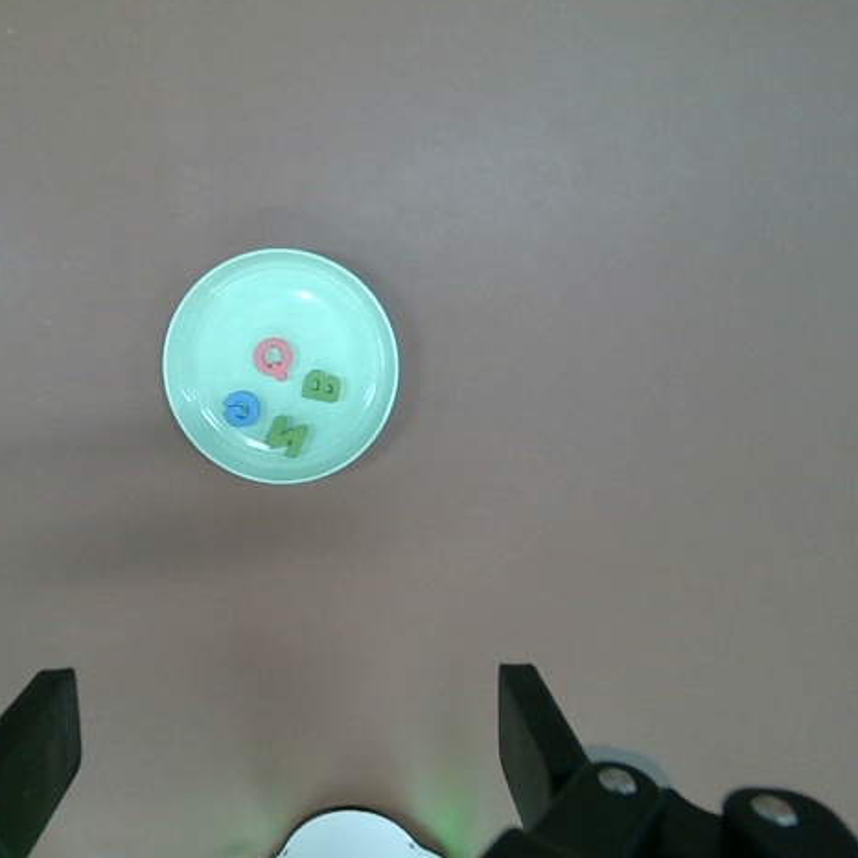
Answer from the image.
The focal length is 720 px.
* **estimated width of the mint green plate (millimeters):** 196
